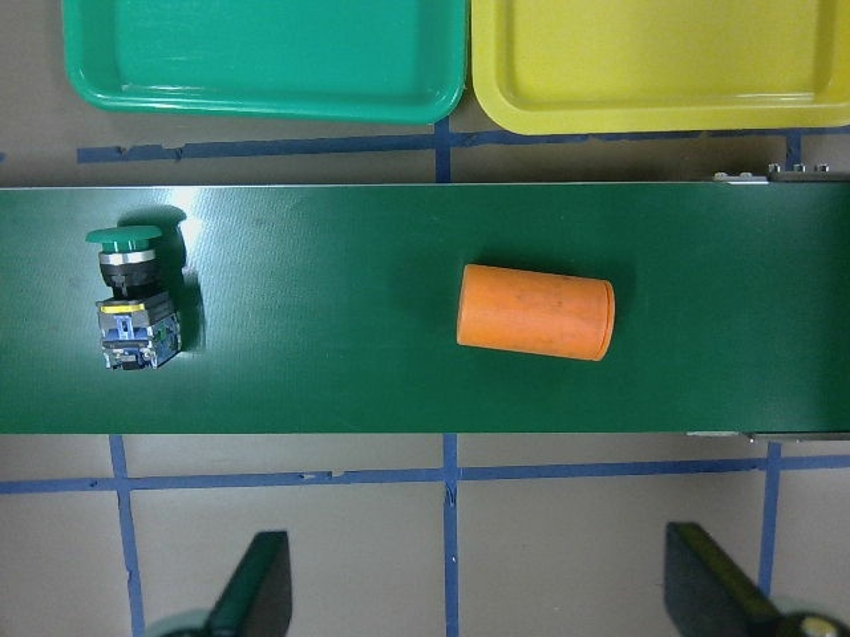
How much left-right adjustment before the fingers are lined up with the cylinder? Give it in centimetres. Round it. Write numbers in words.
right: three centimetres
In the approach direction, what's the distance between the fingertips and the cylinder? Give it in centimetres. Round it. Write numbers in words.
eighteen centimetres
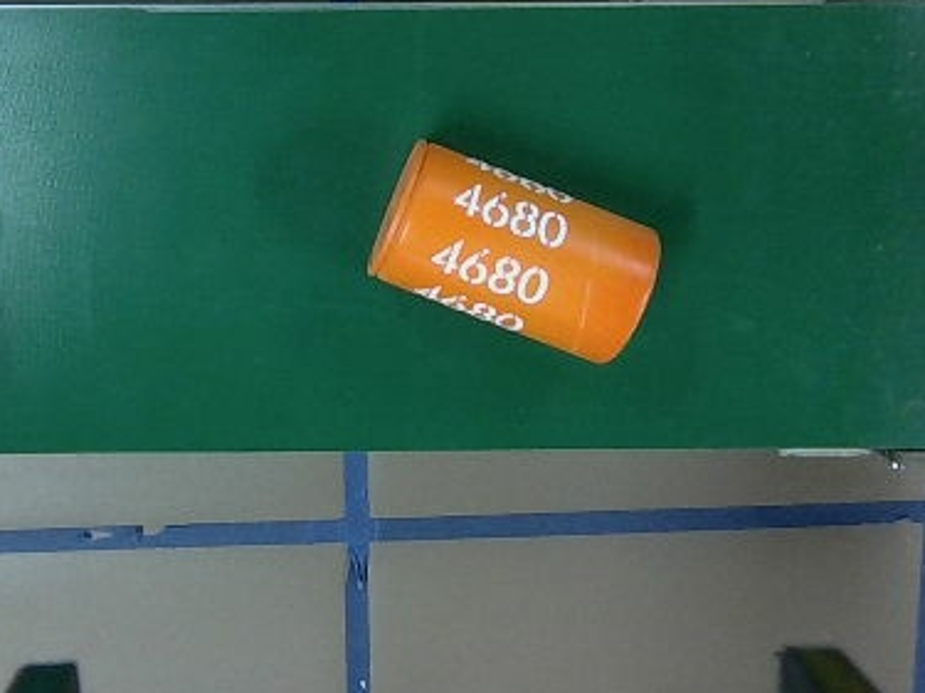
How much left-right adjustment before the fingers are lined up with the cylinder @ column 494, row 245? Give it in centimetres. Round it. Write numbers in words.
right: four centimetres
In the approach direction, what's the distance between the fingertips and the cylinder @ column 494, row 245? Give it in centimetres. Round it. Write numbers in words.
twenty centimetres
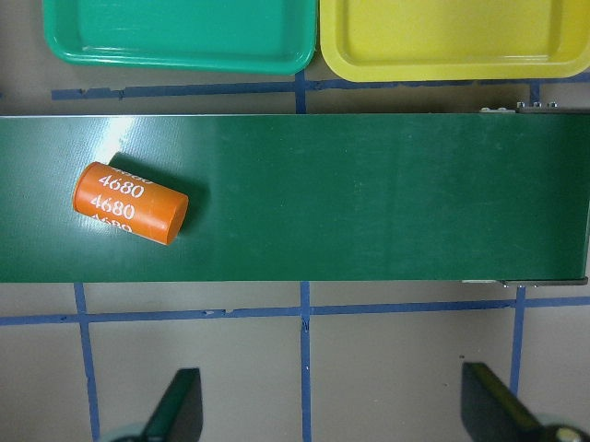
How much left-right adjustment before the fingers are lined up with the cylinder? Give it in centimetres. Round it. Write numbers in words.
left: fifteen centimetres
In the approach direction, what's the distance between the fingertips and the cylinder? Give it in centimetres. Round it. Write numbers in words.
twenty centimetres
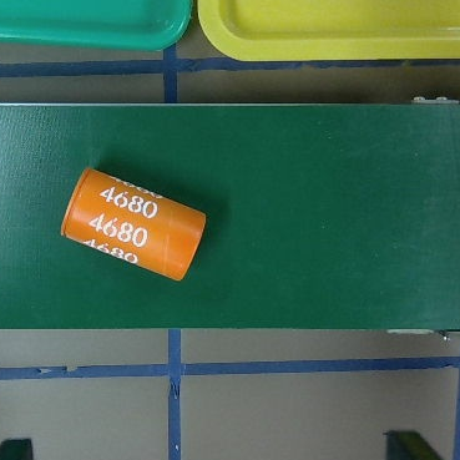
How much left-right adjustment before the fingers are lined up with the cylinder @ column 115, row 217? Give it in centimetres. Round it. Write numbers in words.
left: four centimetres
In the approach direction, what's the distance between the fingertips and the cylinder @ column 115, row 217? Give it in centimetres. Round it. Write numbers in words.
twenty centimetres
